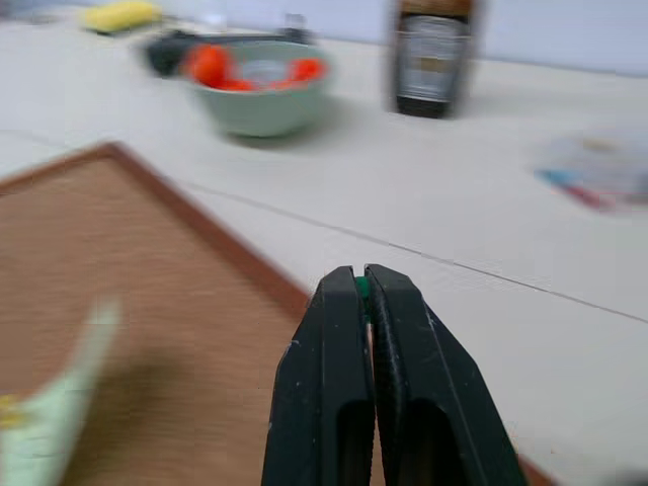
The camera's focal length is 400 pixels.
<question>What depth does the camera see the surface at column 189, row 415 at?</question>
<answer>Approx. 17.1 centimetres.</answer>
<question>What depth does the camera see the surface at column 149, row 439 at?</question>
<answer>Approx. 16.3 centimetres.</answer>
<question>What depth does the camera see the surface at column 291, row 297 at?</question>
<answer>Approx. 21.9 centimetres.</answer>
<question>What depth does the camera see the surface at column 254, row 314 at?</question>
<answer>Approx. 21.1 centimetres.</answer>
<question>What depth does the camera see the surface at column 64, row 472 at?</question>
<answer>Approx. 15.3 centimetres.</answer>
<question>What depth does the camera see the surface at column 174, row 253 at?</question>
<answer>Approx. 24.5 centimetres.</answer>
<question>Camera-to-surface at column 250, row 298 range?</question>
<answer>Approx. 21.9 centimetres.</answer>
